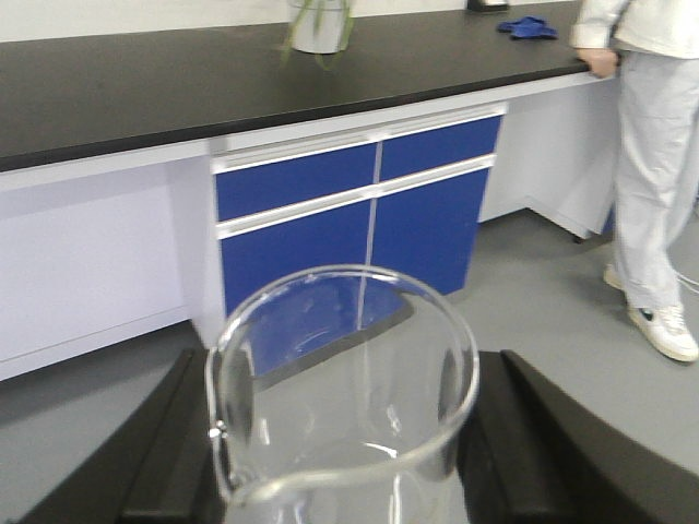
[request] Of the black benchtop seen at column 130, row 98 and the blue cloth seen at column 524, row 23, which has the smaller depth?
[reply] The black benchtop is nearer.
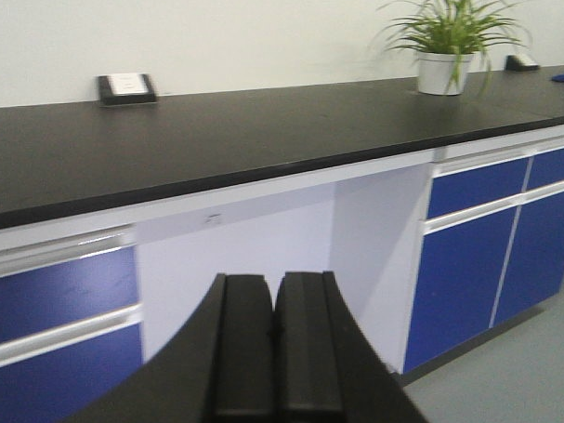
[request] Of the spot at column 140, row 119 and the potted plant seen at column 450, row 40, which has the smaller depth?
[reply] The spot at column 140, row 119 is nearer.
